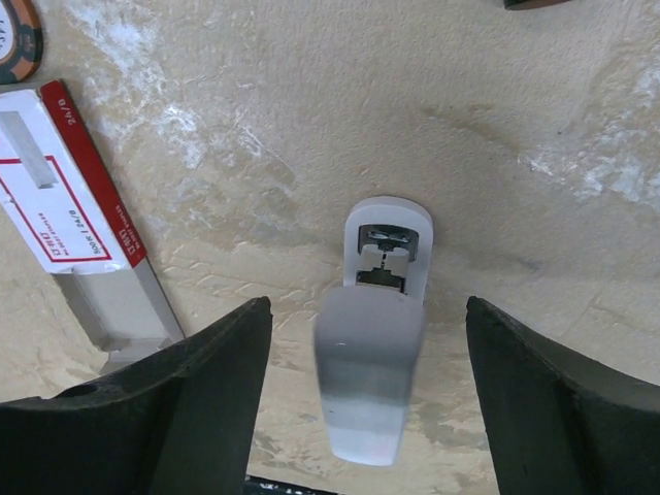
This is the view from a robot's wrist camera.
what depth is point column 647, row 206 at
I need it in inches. Approximately 5.2 inches.
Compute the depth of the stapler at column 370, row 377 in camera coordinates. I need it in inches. The stapler at column 370, row 377 sits about 4.9 inches away.
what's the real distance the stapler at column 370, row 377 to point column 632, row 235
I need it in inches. Estimated: 3.9 inches.
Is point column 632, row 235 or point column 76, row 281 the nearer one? Point column 632, row 235 is closer to the camera.
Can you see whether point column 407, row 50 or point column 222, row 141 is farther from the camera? Looks like point column 222, row 141.
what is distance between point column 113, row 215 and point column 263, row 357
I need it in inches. approx 3.2 inches
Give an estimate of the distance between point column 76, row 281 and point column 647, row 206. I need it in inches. About 8.7 inches apart.
